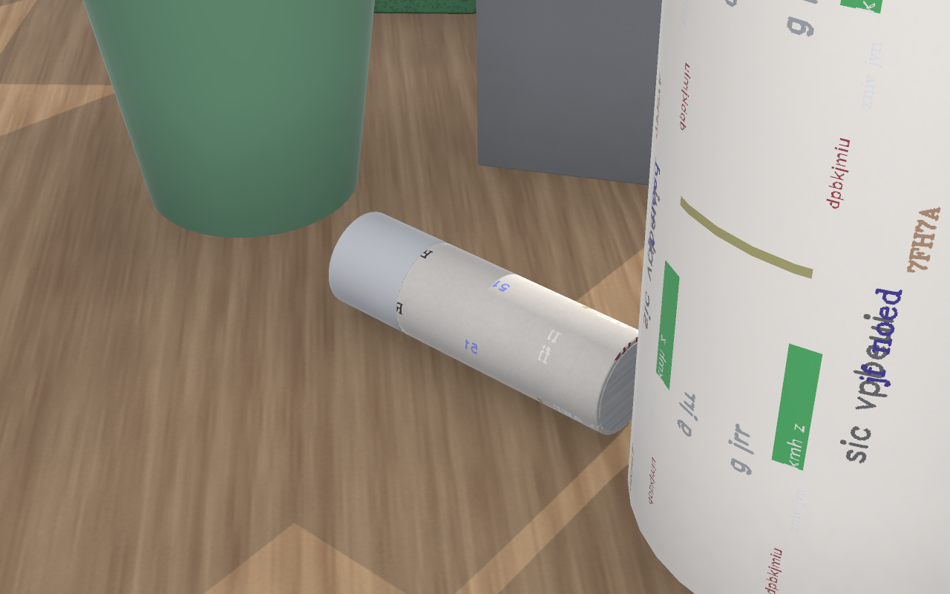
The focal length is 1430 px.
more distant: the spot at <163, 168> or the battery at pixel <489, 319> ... spot at <163, 168>
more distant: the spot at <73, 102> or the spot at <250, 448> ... spot at <73, 102>
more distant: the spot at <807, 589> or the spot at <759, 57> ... spot at <807, 589>
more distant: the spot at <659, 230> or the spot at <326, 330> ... spot at <326, 330>
